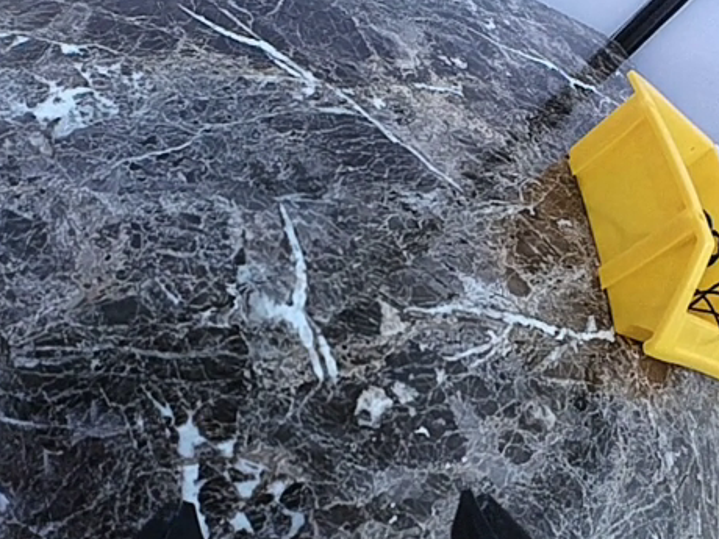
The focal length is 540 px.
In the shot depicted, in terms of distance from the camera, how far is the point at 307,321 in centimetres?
18.8

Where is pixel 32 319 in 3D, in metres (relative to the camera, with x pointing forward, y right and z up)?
(0.137, -0.096, -0.016)

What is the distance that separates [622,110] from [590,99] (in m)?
0.154

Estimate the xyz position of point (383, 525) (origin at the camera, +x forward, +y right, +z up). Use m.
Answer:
(0.165, 0.009, -0.085)

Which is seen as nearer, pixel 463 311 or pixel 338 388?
pixel 338 388

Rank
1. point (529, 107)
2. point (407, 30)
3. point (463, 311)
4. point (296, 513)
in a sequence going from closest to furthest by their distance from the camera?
point (296, 513) < point (463, 311) < point (407, 30) < point (529, 107)

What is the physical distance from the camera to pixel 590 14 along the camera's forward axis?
0.646 m

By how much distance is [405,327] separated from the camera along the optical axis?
0.688 ft

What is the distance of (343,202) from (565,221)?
0.533ft

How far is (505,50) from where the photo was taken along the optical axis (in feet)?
1.326

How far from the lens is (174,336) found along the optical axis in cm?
16.0

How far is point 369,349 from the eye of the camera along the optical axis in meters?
0.196

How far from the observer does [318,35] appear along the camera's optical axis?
277 mm

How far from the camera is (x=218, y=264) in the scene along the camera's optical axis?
0.590ft

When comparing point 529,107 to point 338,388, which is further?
point 529,107

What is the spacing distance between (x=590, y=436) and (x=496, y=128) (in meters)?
0.193

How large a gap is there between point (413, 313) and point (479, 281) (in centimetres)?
4.7

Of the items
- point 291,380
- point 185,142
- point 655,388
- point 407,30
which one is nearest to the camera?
point 291,380

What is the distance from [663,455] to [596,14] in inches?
24.52

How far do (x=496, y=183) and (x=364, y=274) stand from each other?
12.2 centimetres

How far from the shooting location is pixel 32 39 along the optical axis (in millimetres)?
180

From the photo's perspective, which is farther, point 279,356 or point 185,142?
point 185,142

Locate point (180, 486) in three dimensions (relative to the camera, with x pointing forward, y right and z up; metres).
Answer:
(0.139, -0.050, -0.063)
